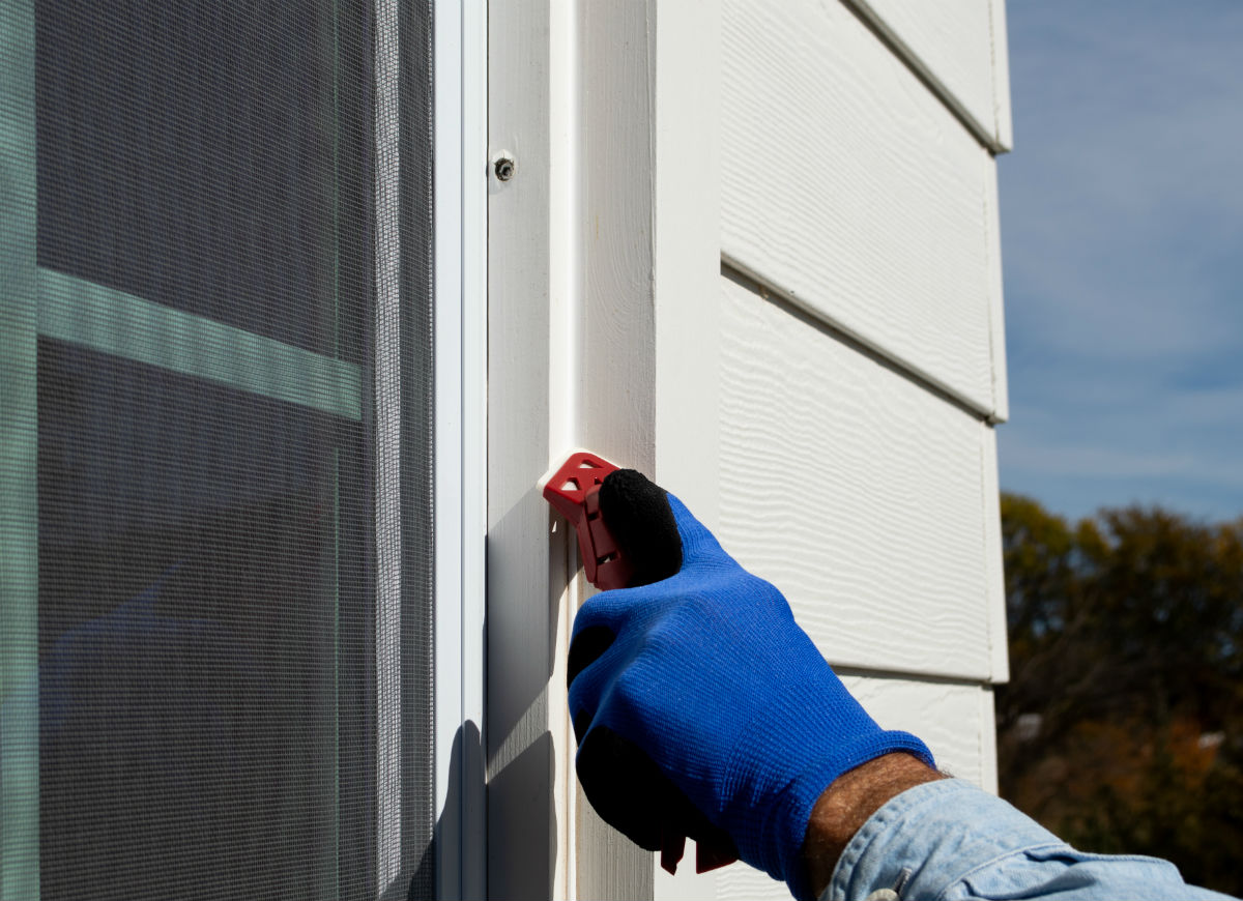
What depth would a depth sensor at the camera report for the red plastic smoothing tool at [610, 574]? Roughly is fine. Reply in plain English.
=> The estimated depth of the red plastic smoothing tool at [610, 574] from the camera is 0.60 meters.
wondering how long the red plastic smoothing tool at [610, 574] is
Roughly is fine. Reply in plain English.
=> Physically, the red plastic smoothing tool at [610, 574] is about 0.15 meters in length.
